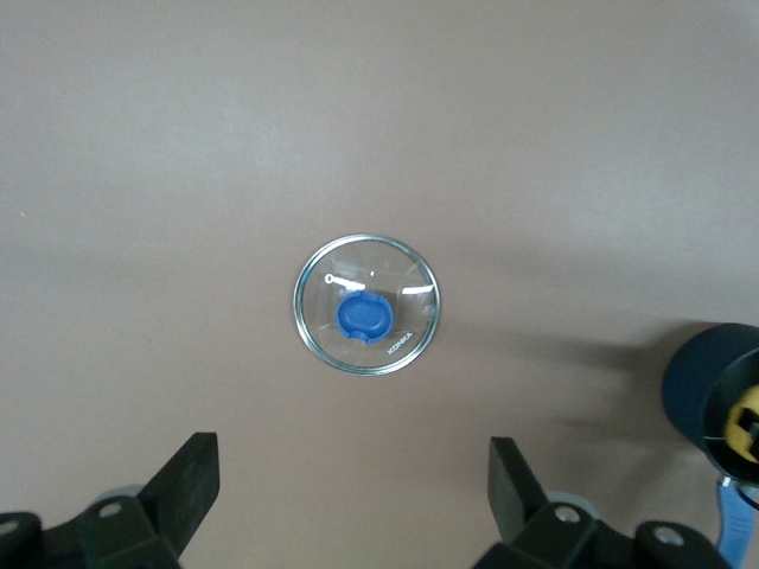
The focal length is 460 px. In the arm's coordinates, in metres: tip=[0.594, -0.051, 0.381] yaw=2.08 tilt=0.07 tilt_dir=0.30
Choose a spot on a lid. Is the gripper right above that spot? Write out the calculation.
Lid: at (367, 305)
Going straight down, the gripper lands at: (378, 298)
Error right in the picture: about -0.012 m
Error up in the picture: about -0.007 m
Picture right, in the arm's axes = (cos(yaw), sin(yaw)) = (cos(2.08), sin(2.08)) = (-0.487, 0.873)
Picture up, in the arm's axes = (-sin(yaw), cos(yaw)) = (-0.873, -0.487)
Move = error right * picture right + error up * picture up = -0.012 * (-0.487, 0.873) + (-0.007) * (-0.873, -0.487) = (0.012, -0.007) m
Target = tip + move = (0.594, -0.051) + (0.012, -0.007) = (0.606, -0.058) m
Distance to move = sqrt(0.012^2 + (-0.007)^2) = 0.014 m
Lined up (within 0.02 m)? 0.014 < 0.02, so yes
